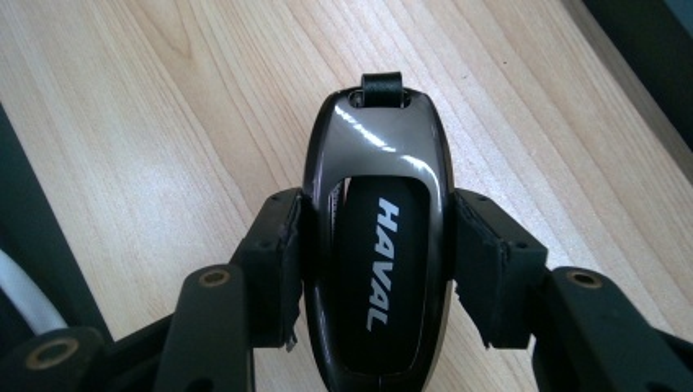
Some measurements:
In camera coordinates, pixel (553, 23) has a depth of 156 mm.
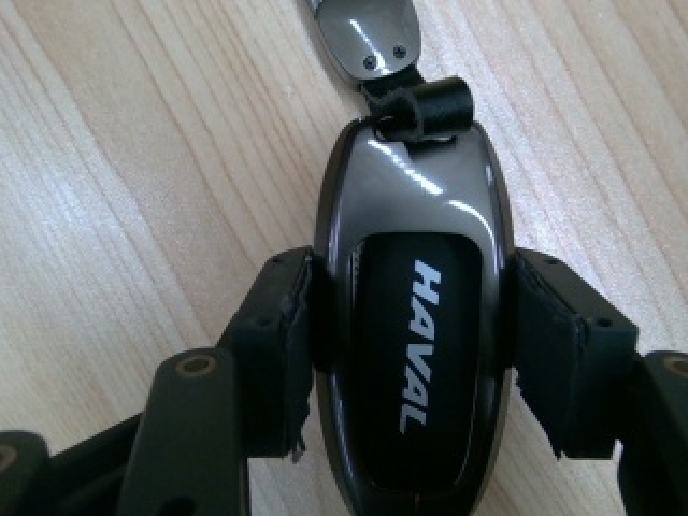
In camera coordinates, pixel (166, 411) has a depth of 57 mm.
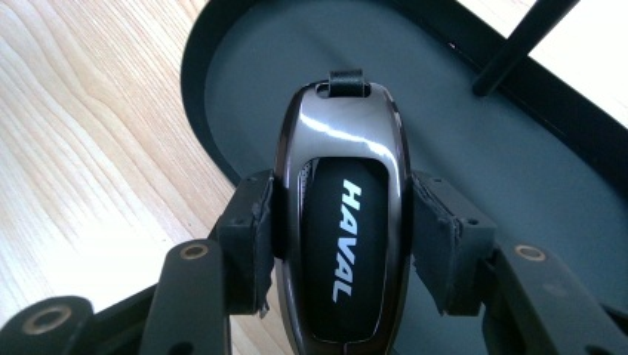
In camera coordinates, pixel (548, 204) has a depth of 173 mm.
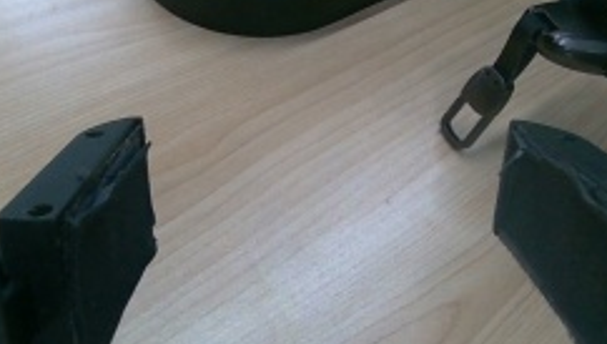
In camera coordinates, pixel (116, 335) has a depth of 201 mm.
